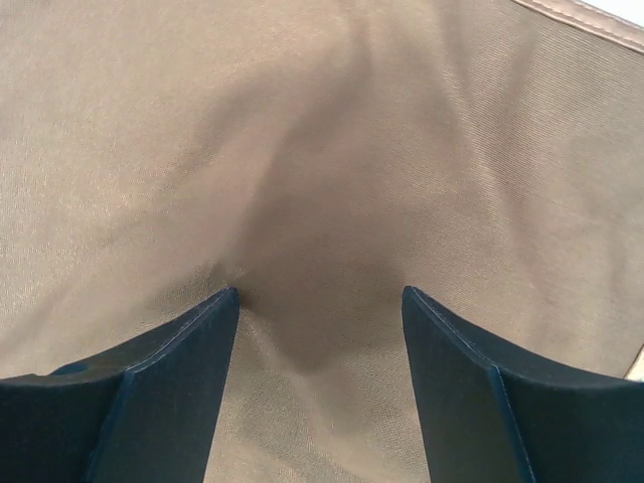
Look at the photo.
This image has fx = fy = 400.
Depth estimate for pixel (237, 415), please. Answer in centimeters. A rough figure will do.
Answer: 17 cm
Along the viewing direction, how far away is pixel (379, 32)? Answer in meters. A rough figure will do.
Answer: 0.13 m
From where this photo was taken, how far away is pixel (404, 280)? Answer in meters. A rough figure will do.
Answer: 0.15 m
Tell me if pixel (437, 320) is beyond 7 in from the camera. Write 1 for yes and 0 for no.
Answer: 0
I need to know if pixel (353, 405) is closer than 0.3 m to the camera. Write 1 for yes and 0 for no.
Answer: 1
